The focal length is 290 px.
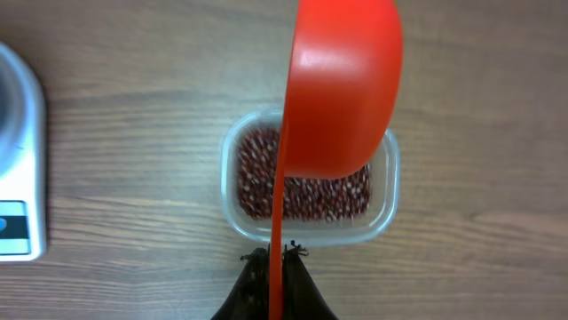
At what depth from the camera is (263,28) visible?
1.024 ft

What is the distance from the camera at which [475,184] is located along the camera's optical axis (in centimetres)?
34.5

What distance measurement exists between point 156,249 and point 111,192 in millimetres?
77

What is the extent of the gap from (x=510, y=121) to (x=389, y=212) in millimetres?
225

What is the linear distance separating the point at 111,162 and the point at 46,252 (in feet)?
0.376

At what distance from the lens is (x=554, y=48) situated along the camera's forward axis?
351mm

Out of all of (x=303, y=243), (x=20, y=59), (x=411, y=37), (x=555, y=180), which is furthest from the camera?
(x=555, y=180)

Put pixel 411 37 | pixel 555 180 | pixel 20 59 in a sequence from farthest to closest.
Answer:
1. pixel 555 180
2. pixel 411 37
3. pixel 20 59

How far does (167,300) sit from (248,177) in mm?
169

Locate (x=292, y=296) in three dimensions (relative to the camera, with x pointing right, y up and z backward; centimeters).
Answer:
(0.2, -3.1, -6.4)

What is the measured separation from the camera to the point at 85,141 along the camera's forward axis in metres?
0.296

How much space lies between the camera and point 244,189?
0.275 metres

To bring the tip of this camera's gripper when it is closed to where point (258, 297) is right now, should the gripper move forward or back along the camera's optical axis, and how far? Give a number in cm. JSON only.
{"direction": "back", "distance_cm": 3.2}

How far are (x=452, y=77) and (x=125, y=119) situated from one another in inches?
14.59

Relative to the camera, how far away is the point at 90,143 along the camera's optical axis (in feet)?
0.973

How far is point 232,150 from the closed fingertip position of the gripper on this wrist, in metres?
0.158

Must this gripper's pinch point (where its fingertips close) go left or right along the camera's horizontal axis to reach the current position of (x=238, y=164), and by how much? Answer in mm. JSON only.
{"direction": "left", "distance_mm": 41}

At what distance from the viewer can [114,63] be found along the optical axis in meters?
0.296

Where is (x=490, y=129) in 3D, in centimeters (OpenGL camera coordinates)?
(25.3, 3.5, -34.5)

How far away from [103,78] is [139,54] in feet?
0.146

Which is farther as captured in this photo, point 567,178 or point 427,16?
point 567,178

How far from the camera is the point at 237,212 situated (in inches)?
10.31

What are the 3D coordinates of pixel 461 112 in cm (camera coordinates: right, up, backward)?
(21.4, 5.5, -34.0)

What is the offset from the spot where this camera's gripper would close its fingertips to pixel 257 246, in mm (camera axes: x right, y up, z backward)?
(-26, -63, -224)

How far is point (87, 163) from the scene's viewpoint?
297 mm

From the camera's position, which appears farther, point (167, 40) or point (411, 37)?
point (411, 37)

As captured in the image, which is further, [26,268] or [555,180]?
[555,180]
